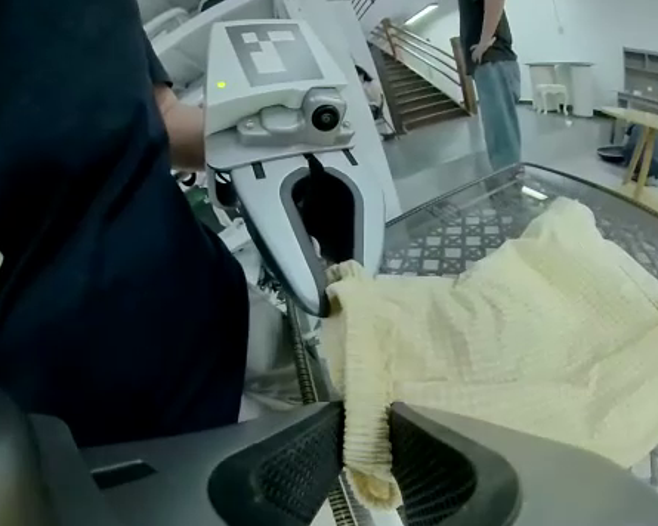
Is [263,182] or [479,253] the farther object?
[479,253]

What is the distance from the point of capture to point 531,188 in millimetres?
329

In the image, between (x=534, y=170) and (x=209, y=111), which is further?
(x=534, y=170)

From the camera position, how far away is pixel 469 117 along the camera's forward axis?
2718 millimetres

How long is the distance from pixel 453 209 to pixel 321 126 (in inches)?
13.37

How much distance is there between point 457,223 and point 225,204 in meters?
0.35

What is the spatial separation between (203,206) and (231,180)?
1085 millimetres

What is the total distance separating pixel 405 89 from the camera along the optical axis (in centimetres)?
297.9

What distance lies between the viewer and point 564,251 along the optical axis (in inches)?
6.36

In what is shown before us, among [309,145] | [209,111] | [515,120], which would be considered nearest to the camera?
[209,111]

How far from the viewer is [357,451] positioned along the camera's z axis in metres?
0.08

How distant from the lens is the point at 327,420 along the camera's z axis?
0.08 meters

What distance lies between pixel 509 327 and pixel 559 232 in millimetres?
152

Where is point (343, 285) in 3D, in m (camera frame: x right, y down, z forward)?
(0.008, 0.013, 0.124)

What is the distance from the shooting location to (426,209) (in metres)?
0.41

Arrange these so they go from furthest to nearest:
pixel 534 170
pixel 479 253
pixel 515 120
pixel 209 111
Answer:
pixel 515 120 → pixel 534 170 → pixel 479 253 → pixel 209 111

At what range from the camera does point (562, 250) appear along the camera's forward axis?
6.43 inches

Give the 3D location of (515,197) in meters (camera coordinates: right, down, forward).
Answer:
(0.349, -0.139, 0.334)

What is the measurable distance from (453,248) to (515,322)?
0.18m

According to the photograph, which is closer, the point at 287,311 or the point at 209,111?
the point at 209,111

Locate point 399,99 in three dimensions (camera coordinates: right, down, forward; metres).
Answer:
(0.981, -2.544, 2.955)

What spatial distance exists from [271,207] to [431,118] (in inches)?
153.80

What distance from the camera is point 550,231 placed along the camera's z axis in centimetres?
18.7
